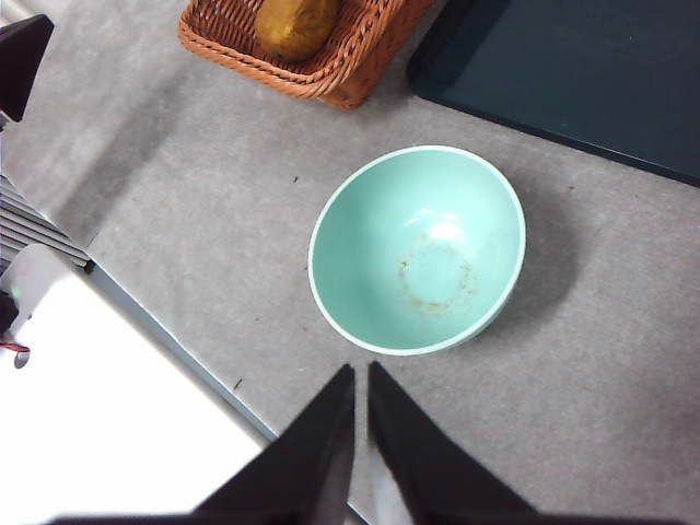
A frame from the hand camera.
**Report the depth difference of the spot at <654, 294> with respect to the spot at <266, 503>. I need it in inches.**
The spot at <654, 294> is farther by 7.5 inches.

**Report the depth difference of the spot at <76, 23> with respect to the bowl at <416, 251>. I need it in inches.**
The spot at <76, 23> is farther by 11.5 inches.

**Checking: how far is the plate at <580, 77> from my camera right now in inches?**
12.4 inches.

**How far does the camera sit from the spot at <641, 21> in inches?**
Roughly 12.3 inches.

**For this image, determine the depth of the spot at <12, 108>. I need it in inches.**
Roughly 13.3 inches.

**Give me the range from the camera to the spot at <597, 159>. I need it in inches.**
I'd estimate 11.6 inches.

